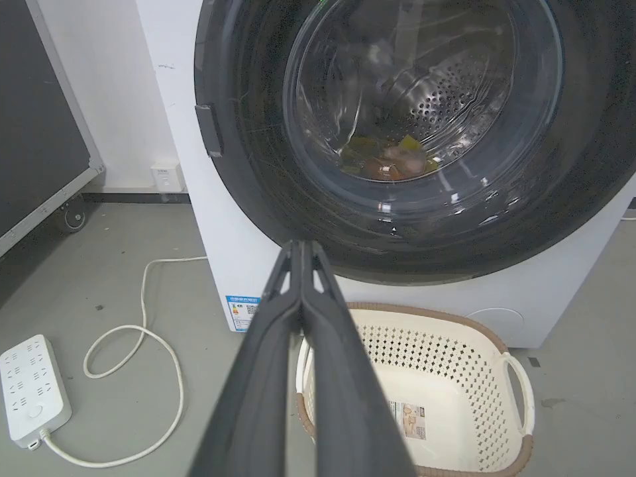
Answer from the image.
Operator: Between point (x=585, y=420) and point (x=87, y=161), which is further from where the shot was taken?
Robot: Point (x=87, y=161).
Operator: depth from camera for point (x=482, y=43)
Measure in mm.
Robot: Around 349 mm.
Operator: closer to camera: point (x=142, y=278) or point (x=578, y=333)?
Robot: Point (x=578, y=333).
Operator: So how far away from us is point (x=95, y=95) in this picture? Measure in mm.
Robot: Around 945 mm.
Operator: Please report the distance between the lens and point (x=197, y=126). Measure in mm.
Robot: Around 408 mm.
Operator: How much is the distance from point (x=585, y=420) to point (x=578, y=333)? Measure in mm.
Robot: Around 195 mm.
